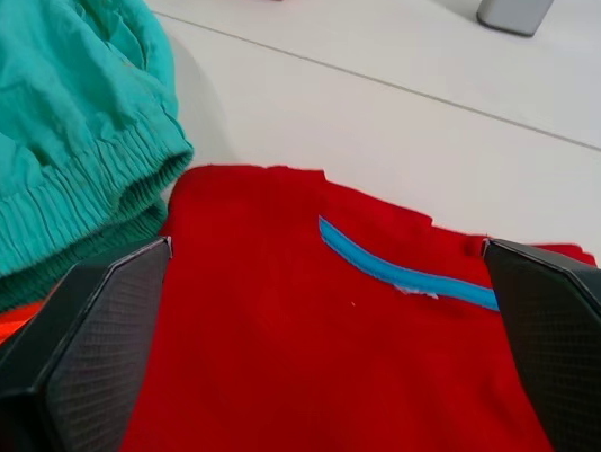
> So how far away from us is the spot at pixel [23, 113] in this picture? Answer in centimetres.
Maybe 18.8 cm.
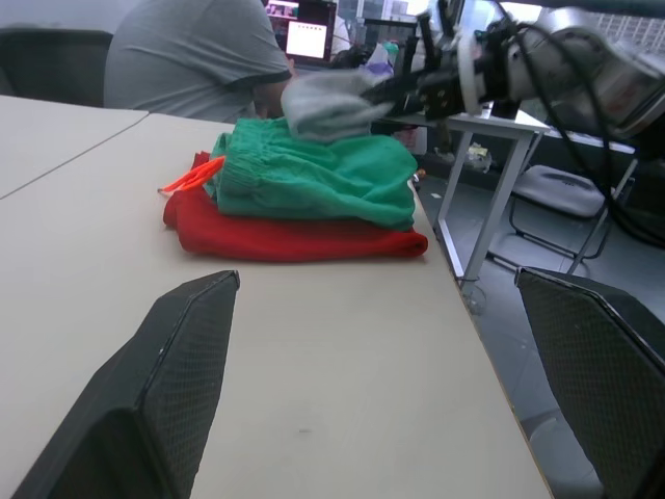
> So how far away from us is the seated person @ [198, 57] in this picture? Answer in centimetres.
Maybe 86.6 cm.
